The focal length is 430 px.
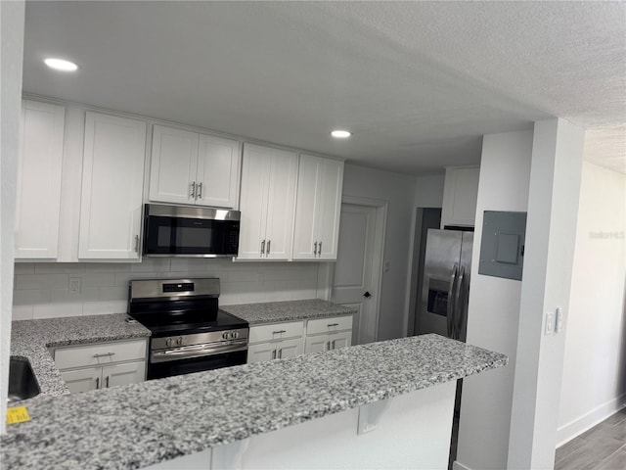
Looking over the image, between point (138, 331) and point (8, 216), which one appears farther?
point (138, 331)

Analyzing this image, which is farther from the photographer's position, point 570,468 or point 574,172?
point 570,468

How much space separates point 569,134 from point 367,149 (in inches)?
62.7

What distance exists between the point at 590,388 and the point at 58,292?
15.2 feet

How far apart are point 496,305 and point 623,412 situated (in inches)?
117

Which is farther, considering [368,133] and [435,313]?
[435,313]

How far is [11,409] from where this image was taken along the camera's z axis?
960 millimetres

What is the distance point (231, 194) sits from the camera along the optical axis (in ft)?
11.5

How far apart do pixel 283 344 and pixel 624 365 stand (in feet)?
12.3

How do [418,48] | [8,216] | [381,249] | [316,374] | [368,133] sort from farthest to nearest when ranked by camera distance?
[381,249]
[368,133]
[418,48]
[316,374]
[8,216]

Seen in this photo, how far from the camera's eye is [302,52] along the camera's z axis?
1738 millimetres

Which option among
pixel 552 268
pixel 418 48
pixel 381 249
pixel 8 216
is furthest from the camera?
pixel 381 249

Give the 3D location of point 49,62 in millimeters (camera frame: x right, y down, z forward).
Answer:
(-1238, -811, 2033)

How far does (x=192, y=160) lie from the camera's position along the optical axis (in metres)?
3.29

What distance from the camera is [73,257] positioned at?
2871mm

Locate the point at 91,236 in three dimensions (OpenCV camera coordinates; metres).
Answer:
(-1.50, 0.01, 2.92)

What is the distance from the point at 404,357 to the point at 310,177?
8.91 feet

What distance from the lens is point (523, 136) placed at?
2742mm

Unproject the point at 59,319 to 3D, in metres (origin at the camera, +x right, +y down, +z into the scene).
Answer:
(-1.77, 0.59, 3.03)

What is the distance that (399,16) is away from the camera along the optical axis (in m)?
1.38

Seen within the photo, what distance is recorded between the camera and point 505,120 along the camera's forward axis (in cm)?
253

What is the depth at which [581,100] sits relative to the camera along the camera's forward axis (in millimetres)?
2102

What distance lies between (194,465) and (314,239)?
10.1ft
